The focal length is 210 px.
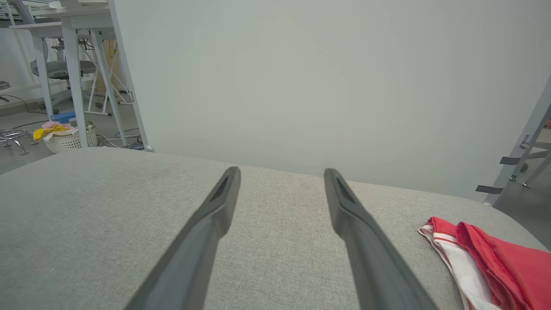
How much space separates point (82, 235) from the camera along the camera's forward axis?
11.11 inches

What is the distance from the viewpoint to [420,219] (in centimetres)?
33.6

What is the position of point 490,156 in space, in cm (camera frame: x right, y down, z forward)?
(56.7, 0.6, 53.0)

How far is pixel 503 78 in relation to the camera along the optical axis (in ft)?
1.489

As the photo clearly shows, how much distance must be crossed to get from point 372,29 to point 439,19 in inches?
5.46

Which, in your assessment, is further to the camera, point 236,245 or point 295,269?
point 236,245

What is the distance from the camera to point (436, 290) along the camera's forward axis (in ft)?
0.746

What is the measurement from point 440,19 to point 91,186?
31.16 inches

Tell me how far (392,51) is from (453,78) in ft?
0.511

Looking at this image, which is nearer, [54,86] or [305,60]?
[305,60]

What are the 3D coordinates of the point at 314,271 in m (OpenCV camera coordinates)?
(0.048, 0.136, 0.245)

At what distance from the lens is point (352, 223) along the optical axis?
7.6cm

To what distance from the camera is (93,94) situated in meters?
2.415

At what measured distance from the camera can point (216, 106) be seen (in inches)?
27.48

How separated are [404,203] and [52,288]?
1.671ft

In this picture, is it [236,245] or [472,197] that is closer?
[236,245]

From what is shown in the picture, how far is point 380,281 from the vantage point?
0.189ft

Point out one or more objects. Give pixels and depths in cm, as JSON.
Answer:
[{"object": "garment", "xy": [494, 253], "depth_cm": 22.6}]
